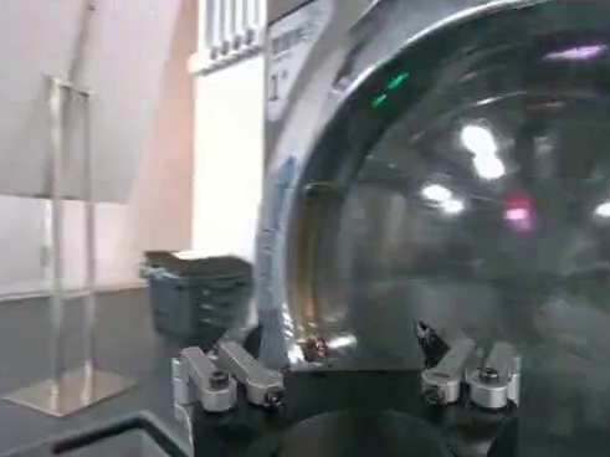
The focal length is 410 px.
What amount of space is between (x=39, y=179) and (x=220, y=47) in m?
0.985

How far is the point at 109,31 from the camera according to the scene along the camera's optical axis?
1.391 m

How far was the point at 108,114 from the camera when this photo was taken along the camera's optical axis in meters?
1.475

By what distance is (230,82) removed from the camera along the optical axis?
2.012m

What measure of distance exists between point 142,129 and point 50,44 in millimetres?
393

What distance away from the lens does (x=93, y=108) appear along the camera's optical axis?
1.428 meters

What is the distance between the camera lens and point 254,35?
1768 millimetres

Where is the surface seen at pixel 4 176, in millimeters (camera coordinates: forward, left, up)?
(1284, 914, 156)

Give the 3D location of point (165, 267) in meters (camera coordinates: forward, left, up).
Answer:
(1.704, 0.568, -0.161)

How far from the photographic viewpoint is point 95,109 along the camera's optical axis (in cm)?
143.2

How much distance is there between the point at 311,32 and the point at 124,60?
47.83 inches

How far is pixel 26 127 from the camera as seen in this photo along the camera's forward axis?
1.293m

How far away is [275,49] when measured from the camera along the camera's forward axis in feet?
1.722

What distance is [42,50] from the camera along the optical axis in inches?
49.87

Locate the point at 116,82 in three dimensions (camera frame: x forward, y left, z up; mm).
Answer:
(1459, 655, 505)

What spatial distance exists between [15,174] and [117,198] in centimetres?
34.7
